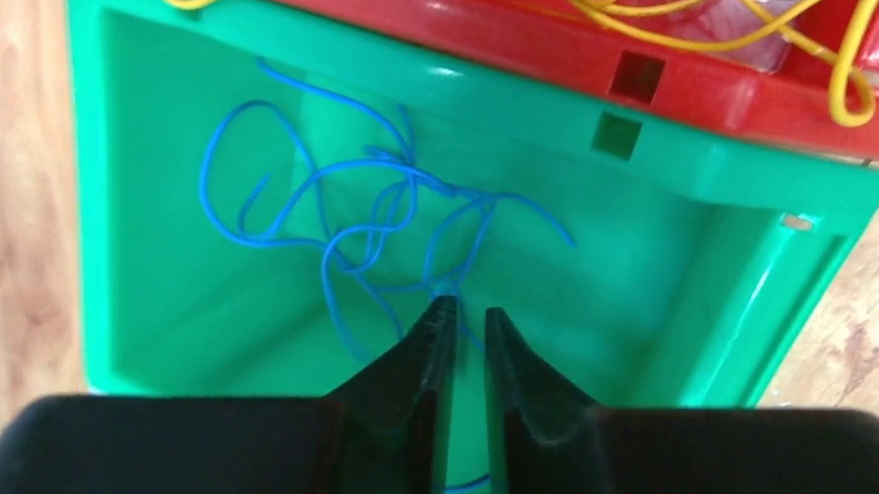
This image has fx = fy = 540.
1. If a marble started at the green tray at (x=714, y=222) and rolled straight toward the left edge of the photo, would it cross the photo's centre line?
yes
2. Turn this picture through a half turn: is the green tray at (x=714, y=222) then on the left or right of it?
left
